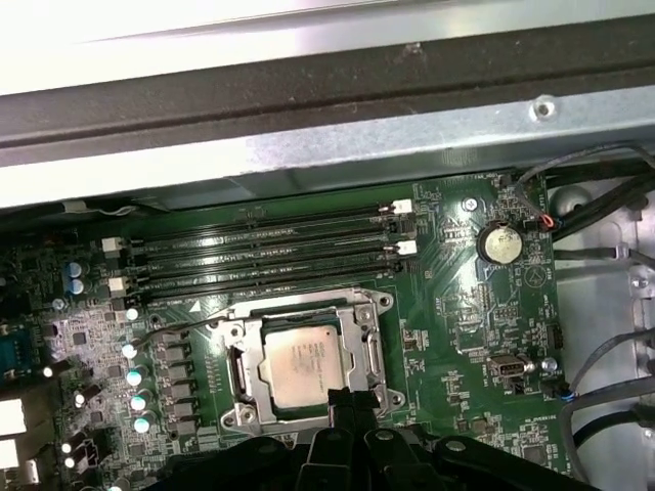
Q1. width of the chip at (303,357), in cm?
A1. Edge to edge, the chip at (303,357) spans 4.3 cm.

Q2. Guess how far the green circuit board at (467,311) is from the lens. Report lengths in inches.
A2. In this image, the depth of the green circuit board at (467,311) is roughly 8.9 in.

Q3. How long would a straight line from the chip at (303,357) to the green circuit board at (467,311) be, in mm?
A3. The chip at (303,357) and the green circuit board at (467,311) sit about 94 mm from each other.

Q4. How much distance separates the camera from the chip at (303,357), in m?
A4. The chip at (303,357) sits 0.217 m from the camera.

